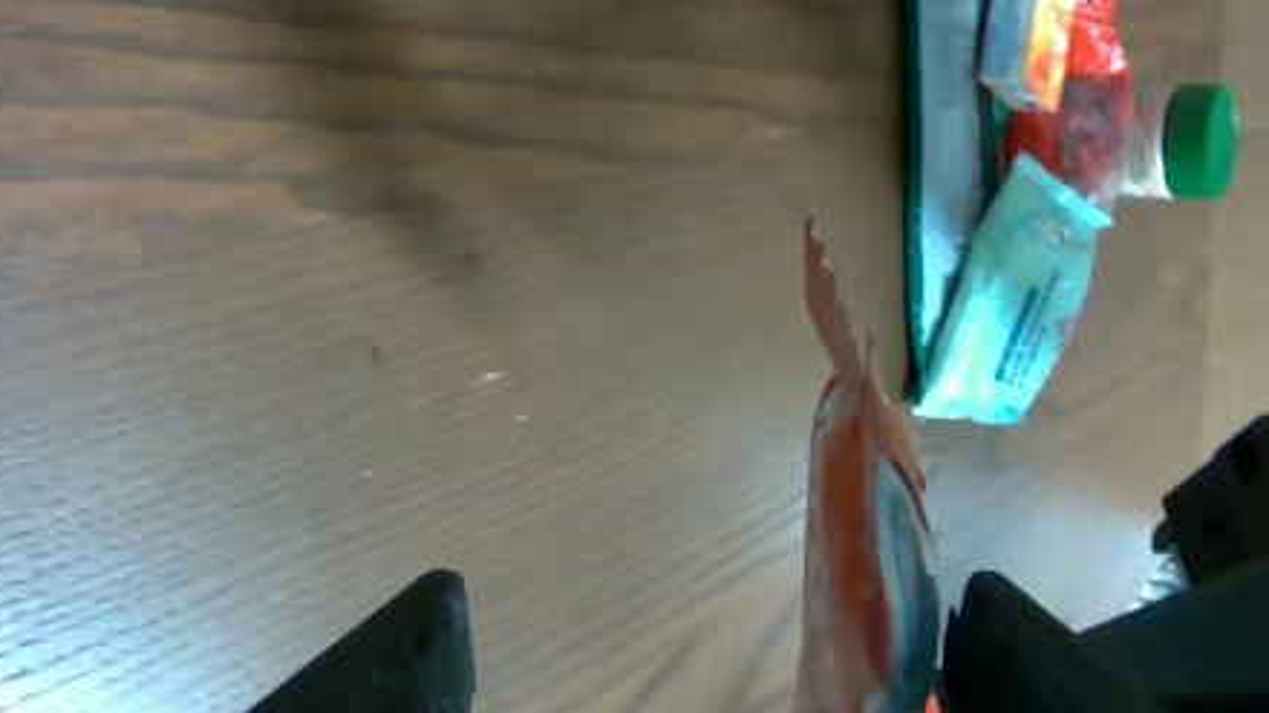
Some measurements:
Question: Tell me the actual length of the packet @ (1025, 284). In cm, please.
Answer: 12.3 cm

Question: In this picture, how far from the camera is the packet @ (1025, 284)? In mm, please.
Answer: 450 mm

